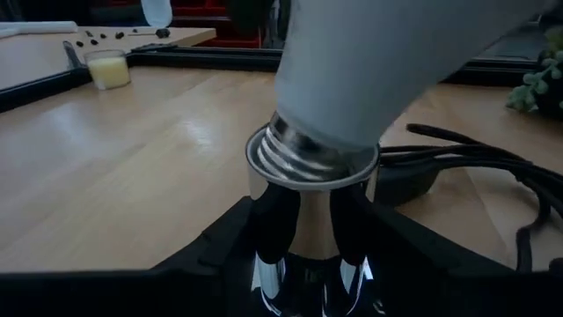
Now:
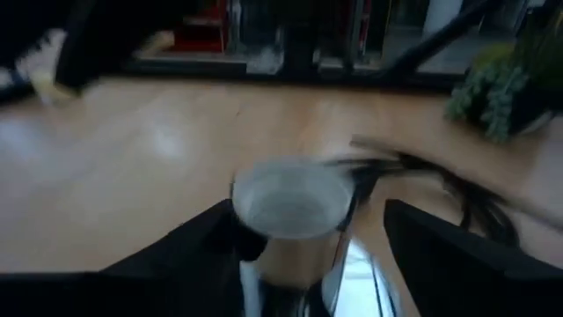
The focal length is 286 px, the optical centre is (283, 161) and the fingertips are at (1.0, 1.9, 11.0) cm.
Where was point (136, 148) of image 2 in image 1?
[175, 135]
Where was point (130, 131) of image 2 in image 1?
[170, 118]
